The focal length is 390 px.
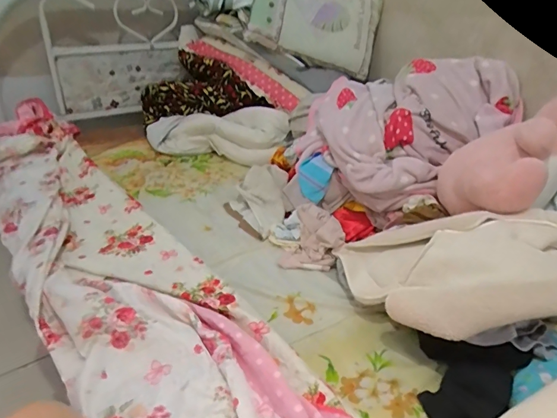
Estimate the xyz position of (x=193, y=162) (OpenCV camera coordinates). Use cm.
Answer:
(-29.4, -15.9, 133.7)

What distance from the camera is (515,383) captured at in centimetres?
60.8

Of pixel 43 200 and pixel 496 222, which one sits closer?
pixel 496 222

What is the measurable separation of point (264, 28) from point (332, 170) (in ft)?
1.951

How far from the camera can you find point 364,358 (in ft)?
2.250

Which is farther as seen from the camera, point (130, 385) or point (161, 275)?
point (161, 275)

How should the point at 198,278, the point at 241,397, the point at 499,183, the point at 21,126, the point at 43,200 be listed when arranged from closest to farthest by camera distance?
the point at 241,397, the point at 499,183, the point at 198,278, the point at 43,200, the point at 21,126

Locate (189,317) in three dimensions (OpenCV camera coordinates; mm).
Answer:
(-154, 187, 668)

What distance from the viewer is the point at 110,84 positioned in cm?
142.1

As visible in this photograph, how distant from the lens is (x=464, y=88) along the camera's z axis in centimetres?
109.4

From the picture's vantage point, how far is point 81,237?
96.0 cm

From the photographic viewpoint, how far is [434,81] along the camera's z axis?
1.108 meters

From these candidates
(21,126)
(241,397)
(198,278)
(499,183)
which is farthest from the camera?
(21,126)

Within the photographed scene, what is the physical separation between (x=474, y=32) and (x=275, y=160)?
0.730 meters

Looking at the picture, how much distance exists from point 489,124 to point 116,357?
1.050 meters

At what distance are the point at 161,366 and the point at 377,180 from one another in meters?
0.619

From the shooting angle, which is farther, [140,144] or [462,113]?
[140,144]

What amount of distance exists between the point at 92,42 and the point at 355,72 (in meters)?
0.918

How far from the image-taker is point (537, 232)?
65.9cm

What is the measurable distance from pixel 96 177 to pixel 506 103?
1.197m

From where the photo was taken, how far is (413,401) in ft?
2.025

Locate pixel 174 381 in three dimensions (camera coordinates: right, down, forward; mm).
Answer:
(-156, 258, 579)

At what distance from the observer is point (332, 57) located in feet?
4.428
